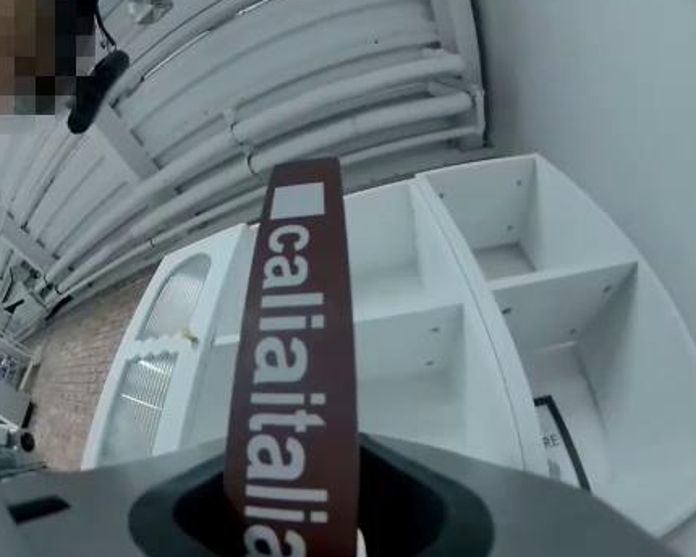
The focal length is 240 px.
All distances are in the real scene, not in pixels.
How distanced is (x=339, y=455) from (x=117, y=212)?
1630mm

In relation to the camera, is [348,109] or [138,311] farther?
[348,109]

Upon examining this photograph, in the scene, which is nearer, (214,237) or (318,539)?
(318,539)

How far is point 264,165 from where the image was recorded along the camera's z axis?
0.997 meters

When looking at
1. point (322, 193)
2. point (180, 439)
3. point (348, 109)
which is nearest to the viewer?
point (322, 193)

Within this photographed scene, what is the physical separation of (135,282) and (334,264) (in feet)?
5.948

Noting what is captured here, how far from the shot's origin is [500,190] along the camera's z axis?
50.3cm

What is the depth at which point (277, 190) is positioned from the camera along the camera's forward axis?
0.107 metres

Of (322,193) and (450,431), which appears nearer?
(322,193)

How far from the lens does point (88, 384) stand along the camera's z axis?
772 millimetres

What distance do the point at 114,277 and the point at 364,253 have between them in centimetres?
192.7

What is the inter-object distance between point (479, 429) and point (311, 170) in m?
0.346

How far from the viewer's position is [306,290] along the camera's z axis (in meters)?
0.083

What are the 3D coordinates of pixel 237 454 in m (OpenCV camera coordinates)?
(-0.032, 0.053, 0.057)

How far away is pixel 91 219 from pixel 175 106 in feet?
4.031

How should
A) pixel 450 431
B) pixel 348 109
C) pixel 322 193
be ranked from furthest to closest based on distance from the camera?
pixel 348 109 → pixel 450 431 → pixel 322 193

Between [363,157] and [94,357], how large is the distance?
5.812 ft

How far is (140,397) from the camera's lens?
308mm

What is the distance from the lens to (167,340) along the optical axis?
1.181 feet

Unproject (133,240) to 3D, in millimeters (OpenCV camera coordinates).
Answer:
(-1287, -279, 1162)

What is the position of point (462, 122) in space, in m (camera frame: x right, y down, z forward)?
(0.502, -0.674, 0.964)

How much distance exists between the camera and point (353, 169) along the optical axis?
1.160m

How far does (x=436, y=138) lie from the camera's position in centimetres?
99.4
